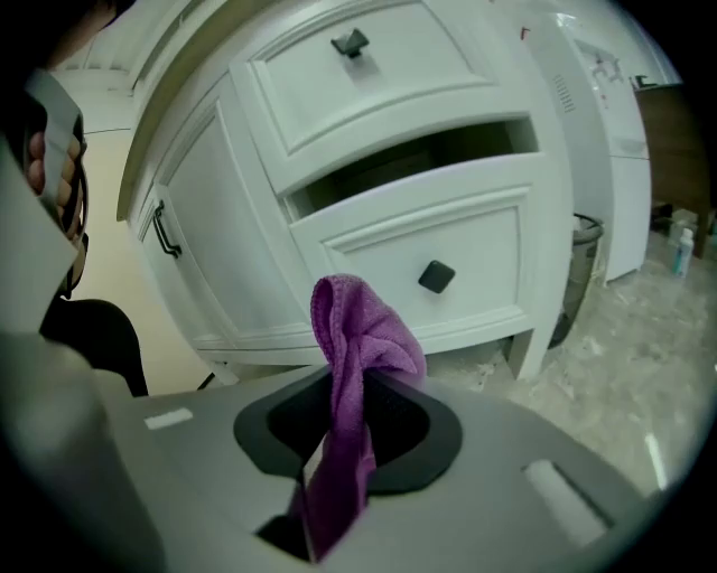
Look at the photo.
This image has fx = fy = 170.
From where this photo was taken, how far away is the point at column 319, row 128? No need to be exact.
13 cm
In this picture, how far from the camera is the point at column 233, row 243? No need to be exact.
23 cm
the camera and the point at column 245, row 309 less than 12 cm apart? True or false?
False
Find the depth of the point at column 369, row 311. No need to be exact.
10 cm
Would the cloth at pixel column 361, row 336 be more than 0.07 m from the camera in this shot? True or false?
True
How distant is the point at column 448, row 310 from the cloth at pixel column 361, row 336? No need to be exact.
15 cm
